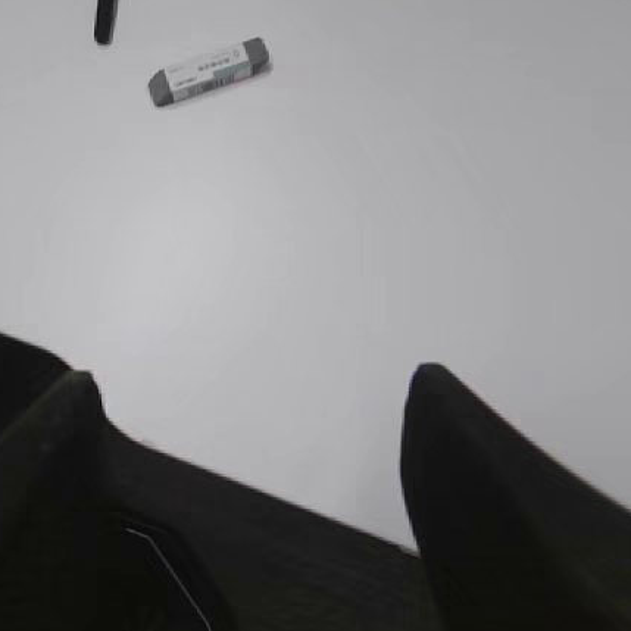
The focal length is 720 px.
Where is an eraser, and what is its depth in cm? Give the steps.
Pixel: (184, 80)
Endpoints: (151, 91), (267, 53)
Size in the image = √((267 - 151)² + (91 - 53)²) = 122 px
True size ≈ 6.3 cm
Depth = focal length × true size / size in the image = 720 × 6.3 / 122 = 37.2 cm
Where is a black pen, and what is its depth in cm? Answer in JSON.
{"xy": [106, 19], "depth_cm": 39.2}
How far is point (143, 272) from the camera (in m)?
0.35
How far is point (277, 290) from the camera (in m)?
0.35
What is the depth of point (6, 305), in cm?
34.8
